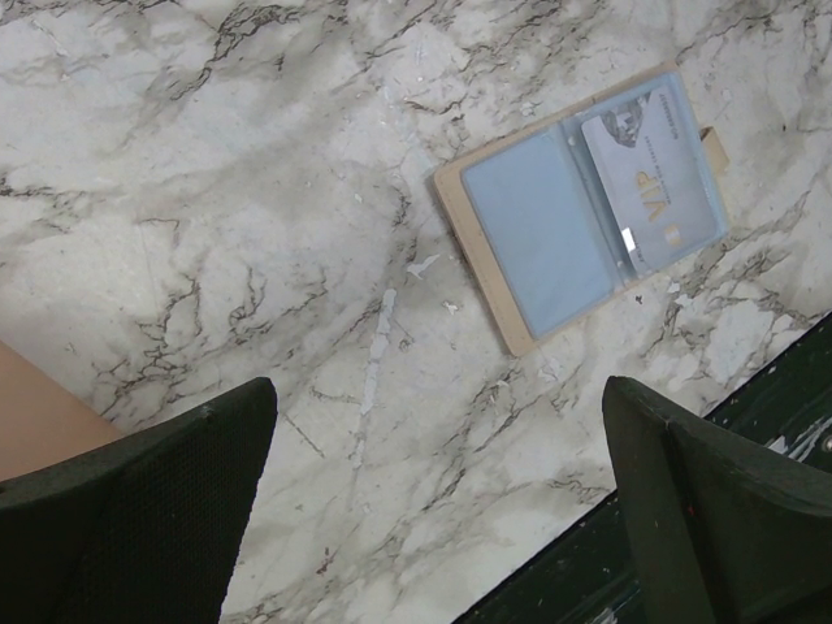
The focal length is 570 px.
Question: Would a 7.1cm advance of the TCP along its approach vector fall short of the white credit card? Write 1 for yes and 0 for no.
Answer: 1

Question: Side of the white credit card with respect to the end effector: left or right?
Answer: right

